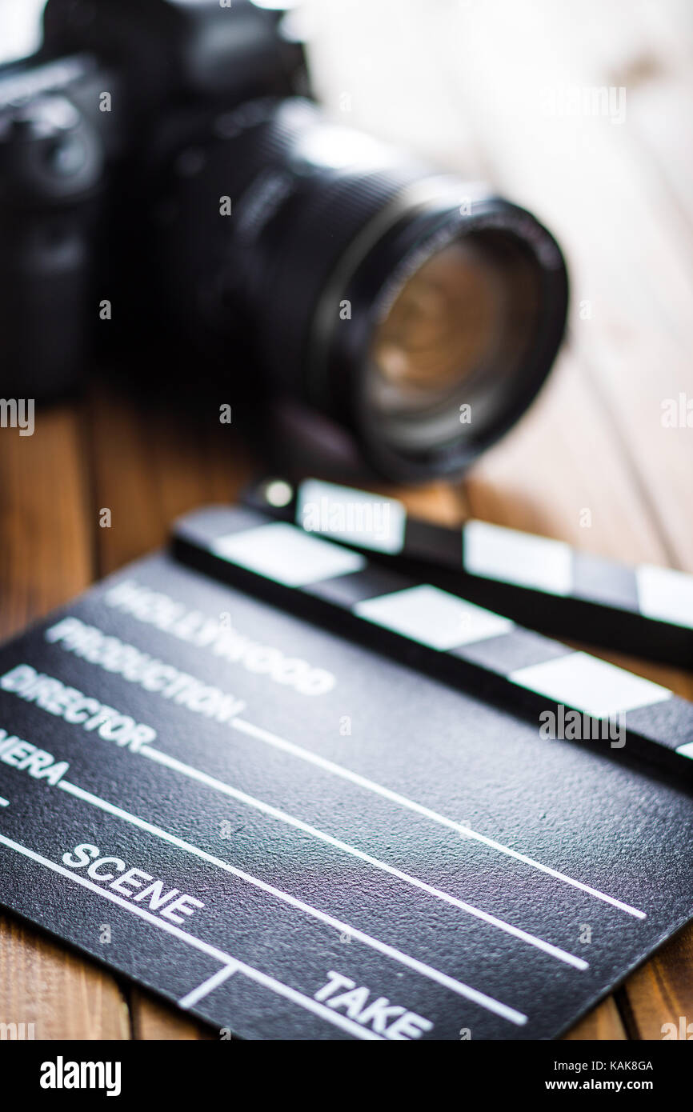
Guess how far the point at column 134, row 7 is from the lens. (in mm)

Approx. 559 mm

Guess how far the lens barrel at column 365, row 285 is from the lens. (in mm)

Approx. 511 mm

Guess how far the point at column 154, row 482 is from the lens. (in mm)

Approx. 558 mm

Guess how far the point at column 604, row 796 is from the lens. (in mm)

Approx. 432 mm

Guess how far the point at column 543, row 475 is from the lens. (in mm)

Approx. 561 mm

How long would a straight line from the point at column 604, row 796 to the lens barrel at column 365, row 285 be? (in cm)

Approx. 15.7 cm

